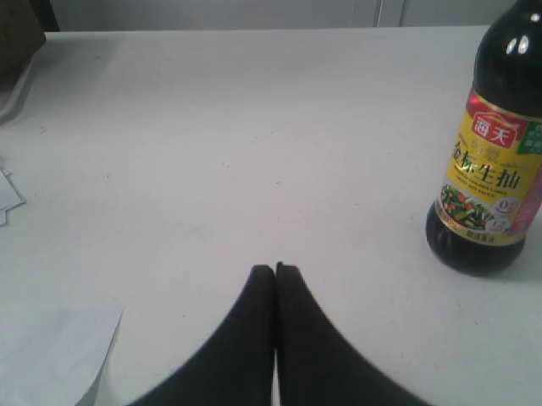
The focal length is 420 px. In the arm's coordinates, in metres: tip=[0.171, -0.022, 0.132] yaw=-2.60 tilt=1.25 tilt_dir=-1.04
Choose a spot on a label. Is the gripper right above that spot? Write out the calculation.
Label: pixel (493, 175)
Going straight down, the gripper lands: below the picture
Offset right in the picture ≈ 0.132 m
Offset up in the picture ≈ 0.125 m
Picture right, in the arm's axes = (cos(yaw), sin(yaw)) = (cos(-2.60), sin(-2.60)) = (-0.857, -0.516)
Picture up, in the arm's axes = (-sin(yaw), cos(yaw)) = (0.516, -0.857)
Move = offset right × picture right + offset up × picture up = 0.132 × (-0.857, -0.516) + 0.125 × (0.516, -0.857) = (-0.049, -0.175) m
New position = tip + move = (0.171, -0.022) + (-0.049, -0.175) = (0.122, -0.197) m
Distance to move = √((-0.049)² + (-0.175)²) = 0.182 m
Lined up (within 0.02 m)? 0.182 ≥ 0.02, so no
